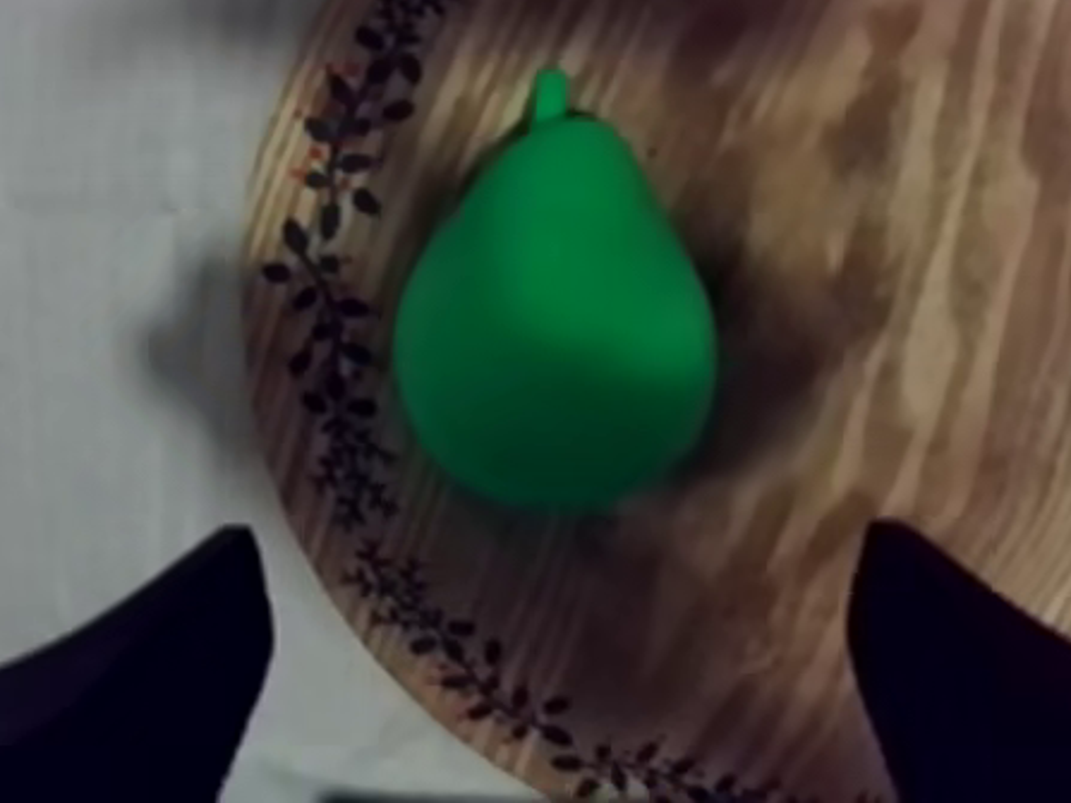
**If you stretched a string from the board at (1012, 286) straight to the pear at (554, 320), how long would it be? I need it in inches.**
4.7 inches

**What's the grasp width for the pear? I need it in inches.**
2.5 inches

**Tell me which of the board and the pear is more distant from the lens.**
the board

